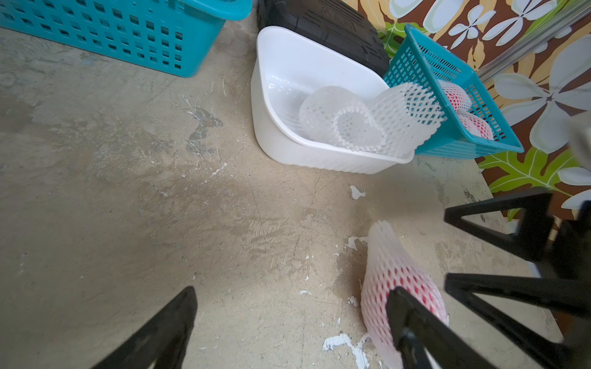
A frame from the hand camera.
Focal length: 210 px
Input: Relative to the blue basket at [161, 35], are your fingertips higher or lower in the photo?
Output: lower
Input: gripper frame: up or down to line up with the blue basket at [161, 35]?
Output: up
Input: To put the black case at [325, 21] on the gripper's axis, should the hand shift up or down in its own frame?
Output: up
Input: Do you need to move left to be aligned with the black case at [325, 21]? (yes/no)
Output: no
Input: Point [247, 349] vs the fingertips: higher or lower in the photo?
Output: lower
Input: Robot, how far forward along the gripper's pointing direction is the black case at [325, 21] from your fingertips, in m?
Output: around 0.331 meters
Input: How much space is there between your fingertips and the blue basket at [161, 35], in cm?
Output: around 22.5 centimeters
